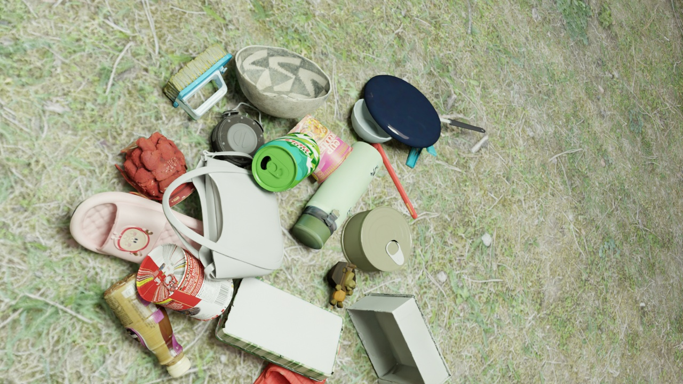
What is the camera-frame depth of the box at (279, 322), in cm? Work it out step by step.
Opposite edges: (220, 316), (334, 364)
Real size across the view ~ 20.6 cm
Size in the image = sqrt((334 - 220)**2 + (364 - 316)**2) = 124 px
Focal length ~ 490 px
Depth = focal length * real size / size in the image = 490 * 20.6 / 124 = 81.4 cm
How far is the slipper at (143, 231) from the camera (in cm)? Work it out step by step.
Opposite edges: (82, 201), (202, 233)
Real size across the view ~ 18.4 cm
Size in the image = sqrt((202 - 82)**2 + (233 - 201)**2) = 124 px
Depth = focal length * real size / size in the image = 490 * 18.4 / 124 = 72.7 cm
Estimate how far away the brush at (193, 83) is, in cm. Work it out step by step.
Opposite edges: (174, 107), (232, 56)
Real size across the view ~ 13.2 cm
Size in the image = sqrt((232 - 174)**2 + (107 - 56)**2) = 77 px
Depth = focal length * real size / size in the image = 490 * 13.2 / 77 = 84.0 cm
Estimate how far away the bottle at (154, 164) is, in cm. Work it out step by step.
Opposite edges: (135, 141), (180, 201)
Real size across the view ~ 11.5 cm
Size in the image = sqrt((180 - 135)**2 + (201 - 141)**2) = 75 px
Depth = focal length * real size / size in the image = 490 * 11.5 / 75 = 75.1 cm
